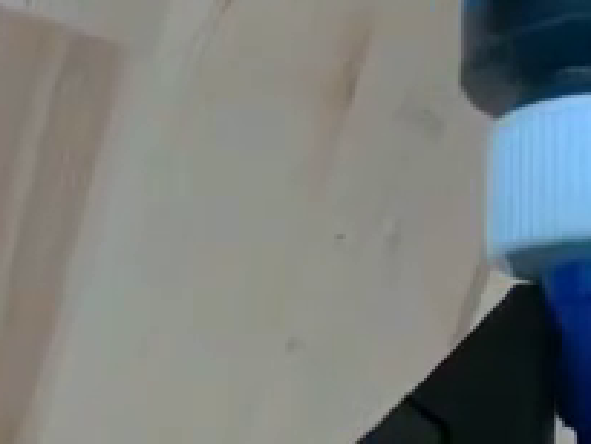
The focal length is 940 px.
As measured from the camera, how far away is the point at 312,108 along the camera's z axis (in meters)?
0.220

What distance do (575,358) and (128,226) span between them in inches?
6.31

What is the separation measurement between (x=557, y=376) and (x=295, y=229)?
140 mm

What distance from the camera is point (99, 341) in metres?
0.241

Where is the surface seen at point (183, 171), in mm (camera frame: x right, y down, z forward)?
(-25, -12, 229)

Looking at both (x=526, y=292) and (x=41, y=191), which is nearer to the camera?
(x=526, y=292)

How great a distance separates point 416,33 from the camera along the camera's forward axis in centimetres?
21.1

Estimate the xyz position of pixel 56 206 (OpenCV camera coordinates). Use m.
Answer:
(-0.054, -0.004, 0.238)

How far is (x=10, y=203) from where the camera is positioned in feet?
0.788

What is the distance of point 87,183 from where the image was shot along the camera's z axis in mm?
235

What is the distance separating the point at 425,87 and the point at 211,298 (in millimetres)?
71

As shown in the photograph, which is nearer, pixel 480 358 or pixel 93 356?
pixel 480 358

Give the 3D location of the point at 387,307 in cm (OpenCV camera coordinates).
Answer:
(2.2, 2.0, 22.4)

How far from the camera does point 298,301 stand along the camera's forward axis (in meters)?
0.229

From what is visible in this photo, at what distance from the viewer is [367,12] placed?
0.699ft

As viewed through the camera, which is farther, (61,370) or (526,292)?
(61,370)

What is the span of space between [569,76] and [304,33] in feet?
0.436

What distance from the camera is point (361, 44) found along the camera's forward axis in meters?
0.215

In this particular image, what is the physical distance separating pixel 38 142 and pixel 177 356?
2.34 inches

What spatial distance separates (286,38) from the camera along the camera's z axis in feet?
0.716
